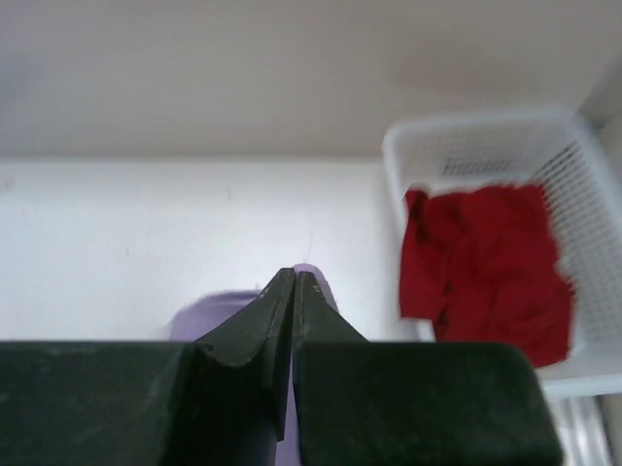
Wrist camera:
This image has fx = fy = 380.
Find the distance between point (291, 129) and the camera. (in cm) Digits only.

57.3

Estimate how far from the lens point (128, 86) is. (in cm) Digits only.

50.1

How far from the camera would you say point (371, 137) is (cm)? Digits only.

58.5

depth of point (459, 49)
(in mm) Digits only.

443

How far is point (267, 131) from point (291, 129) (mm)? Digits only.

36

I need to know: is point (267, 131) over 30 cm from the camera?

Yes

